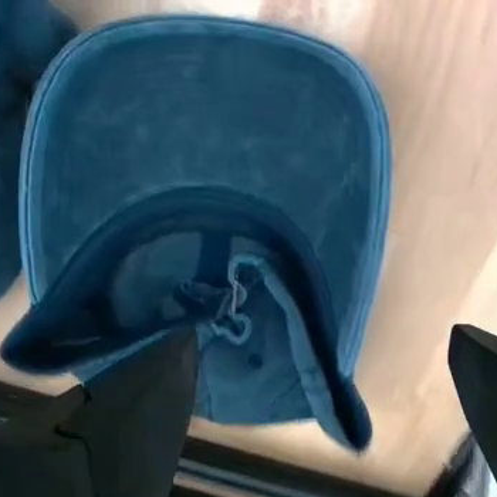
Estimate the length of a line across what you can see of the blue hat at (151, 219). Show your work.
Physical size ~ 14.6 cm
Endpoints: (21, 205), (383, 244)
Apparent size = sqrt((383 - 21)**2 + (244 - 205)**2) = 364 px
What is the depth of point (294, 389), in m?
0.24
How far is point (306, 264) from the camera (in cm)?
20.0
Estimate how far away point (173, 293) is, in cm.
23.4
